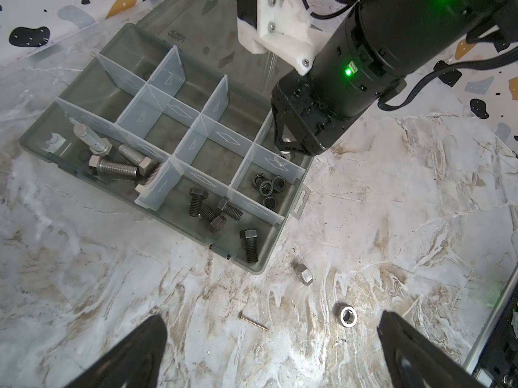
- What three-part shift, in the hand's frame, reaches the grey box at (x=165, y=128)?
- Left: 15.3 cm, up: 3.7 cm and forward: 26.6 cm.
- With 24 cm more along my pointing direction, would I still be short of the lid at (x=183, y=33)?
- Yes.
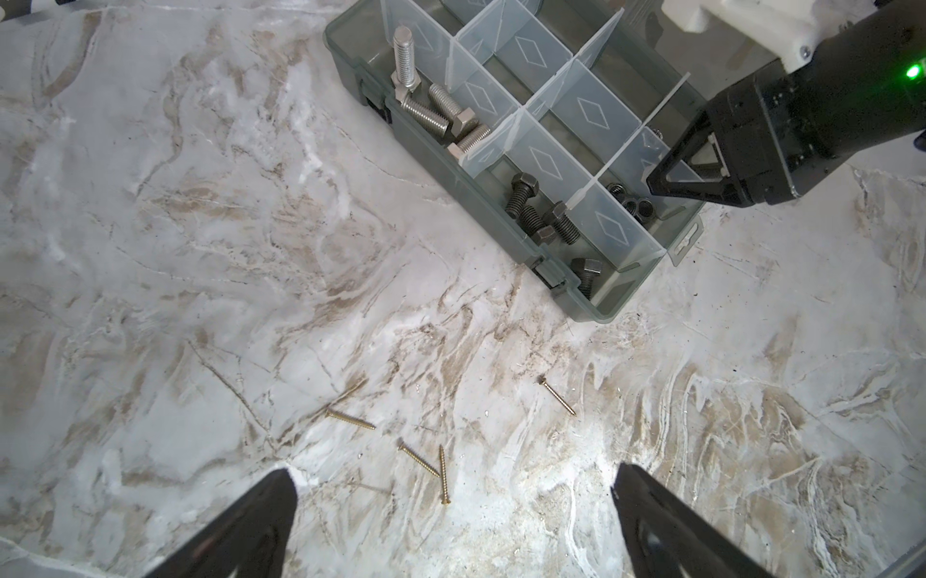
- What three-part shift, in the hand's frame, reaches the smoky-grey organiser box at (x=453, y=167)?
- Left: 0.0 cm, up: 6.3 cm and forward: 20.0 cm.
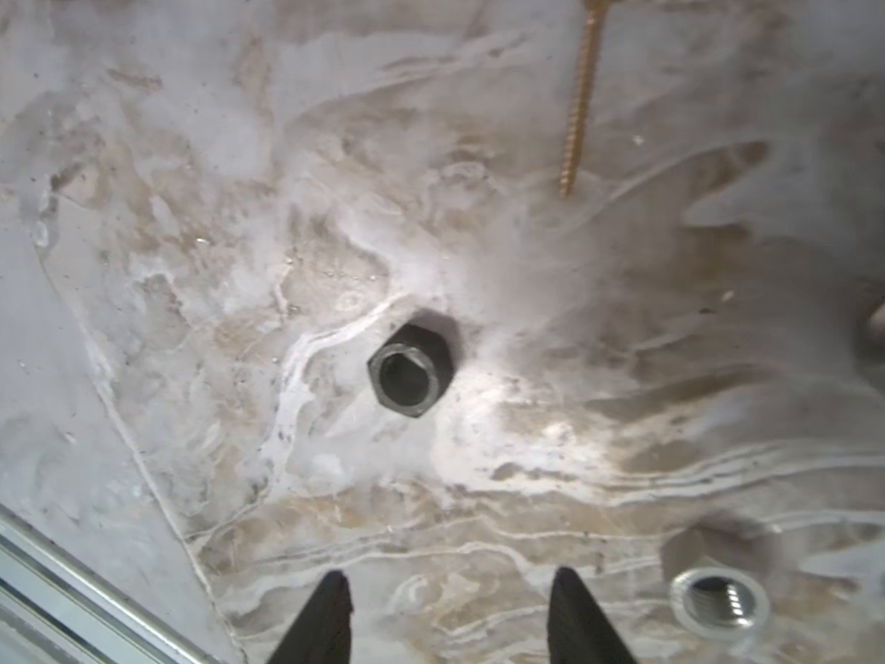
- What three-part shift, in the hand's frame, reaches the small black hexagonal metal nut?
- Left: 1.0 cm, up: 1.5 cm and forward: 5.2 cm.
